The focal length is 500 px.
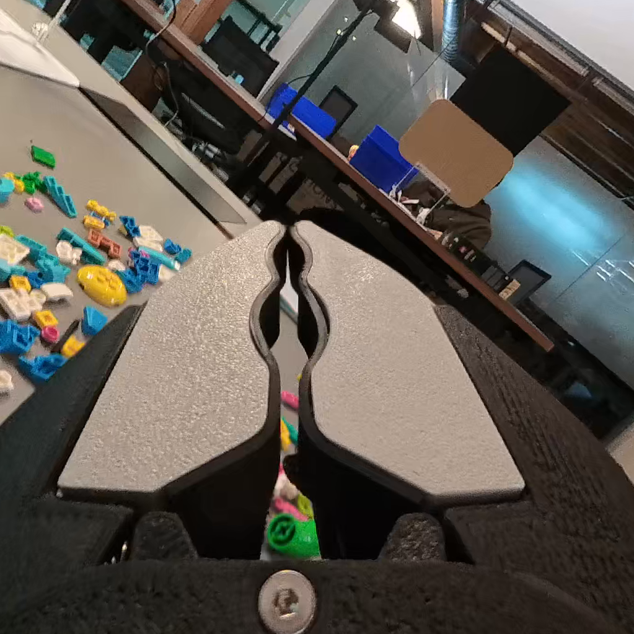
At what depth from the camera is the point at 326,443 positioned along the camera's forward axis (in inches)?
2.85

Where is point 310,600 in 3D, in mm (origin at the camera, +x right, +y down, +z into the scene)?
(-1, 28, 54)

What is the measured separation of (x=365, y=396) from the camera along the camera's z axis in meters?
0.078

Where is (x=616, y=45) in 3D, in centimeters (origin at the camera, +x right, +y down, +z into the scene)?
(204.5, -188.3, 333.2)

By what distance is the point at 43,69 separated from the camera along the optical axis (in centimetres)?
50.5

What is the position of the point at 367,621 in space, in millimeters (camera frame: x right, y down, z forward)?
(5, 29, 52)

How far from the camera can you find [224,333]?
87 mm

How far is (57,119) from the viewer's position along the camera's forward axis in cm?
43.9

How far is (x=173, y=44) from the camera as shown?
1.736 metres

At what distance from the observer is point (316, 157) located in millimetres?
1791

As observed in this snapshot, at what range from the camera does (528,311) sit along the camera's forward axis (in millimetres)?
3810

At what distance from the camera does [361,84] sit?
389.3cm
